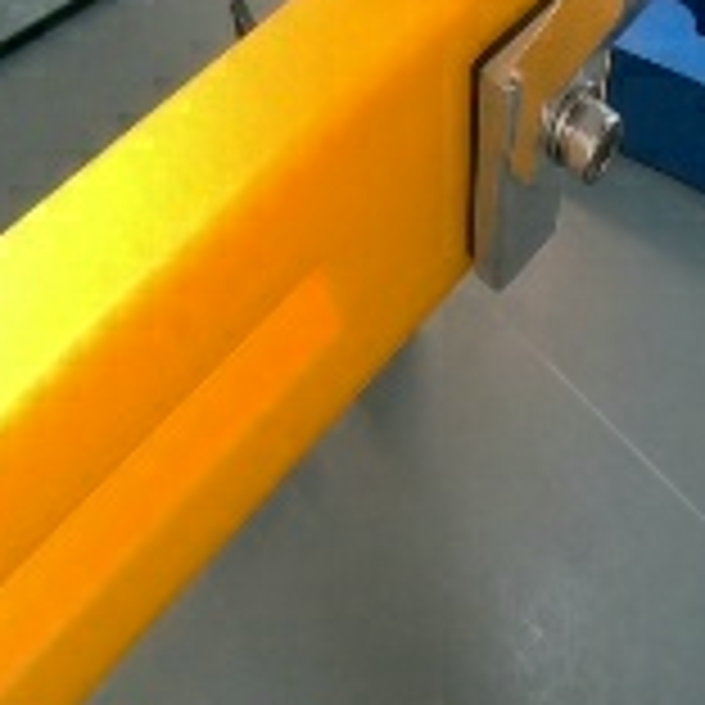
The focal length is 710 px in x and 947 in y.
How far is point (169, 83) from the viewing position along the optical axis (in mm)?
433

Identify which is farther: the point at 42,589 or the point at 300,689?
the point at 300,689

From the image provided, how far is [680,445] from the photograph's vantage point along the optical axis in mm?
297

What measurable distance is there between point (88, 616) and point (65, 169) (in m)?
0.326

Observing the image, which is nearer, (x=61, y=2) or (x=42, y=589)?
(x=42, y=589)

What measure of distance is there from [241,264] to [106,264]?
2.0 cm

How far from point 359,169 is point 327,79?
13 millimetres

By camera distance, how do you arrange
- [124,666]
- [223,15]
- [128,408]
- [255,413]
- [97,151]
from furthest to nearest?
[223,15] → [97,151] → [124,666] → [255,413] → [128,408]

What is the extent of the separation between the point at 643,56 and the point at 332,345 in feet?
0.868

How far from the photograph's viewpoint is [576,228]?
0.354m

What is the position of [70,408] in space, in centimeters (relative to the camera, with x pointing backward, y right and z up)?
(-10.3, -3.9, -0.6)

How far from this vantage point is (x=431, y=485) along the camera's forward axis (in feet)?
0.992

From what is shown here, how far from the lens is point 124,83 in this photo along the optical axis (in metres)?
0.436

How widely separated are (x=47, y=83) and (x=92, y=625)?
1.245 ft

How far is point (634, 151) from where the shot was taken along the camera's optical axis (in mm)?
366

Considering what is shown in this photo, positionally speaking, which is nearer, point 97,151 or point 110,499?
point 110,499

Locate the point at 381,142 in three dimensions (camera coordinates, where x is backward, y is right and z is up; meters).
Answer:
(-0.122, 0.005, 0.028)

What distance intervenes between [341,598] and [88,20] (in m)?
0.339

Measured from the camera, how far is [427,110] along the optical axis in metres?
0.126

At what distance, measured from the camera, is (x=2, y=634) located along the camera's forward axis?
119mm

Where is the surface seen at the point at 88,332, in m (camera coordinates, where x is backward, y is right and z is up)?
(-0.102, -0.036, 0.002)

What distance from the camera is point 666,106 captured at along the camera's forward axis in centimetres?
33.9

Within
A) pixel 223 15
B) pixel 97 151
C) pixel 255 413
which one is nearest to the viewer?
pixel 255 413
